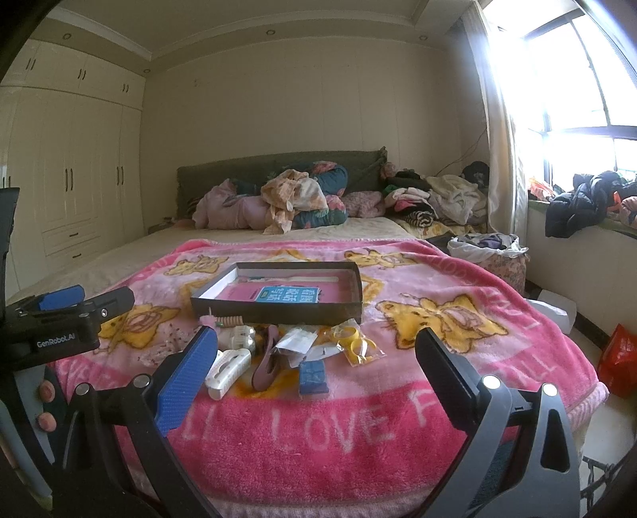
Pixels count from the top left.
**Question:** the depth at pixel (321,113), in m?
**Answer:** 2.183m, roughly.

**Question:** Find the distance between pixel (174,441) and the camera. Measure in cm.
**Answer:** Depth: 16.6cm.

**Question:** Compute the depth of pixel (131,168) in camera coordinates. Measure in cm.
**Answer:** Maybe 220.7cm.

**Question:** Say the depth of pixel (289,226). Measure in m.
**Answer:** Roughly 1.403m.

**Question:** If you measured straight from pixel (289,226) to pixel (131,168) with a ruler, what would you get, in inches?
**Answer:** Estimated: 96.9in.

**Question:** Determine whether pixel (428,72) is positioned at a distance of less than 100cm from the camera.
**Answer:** No.

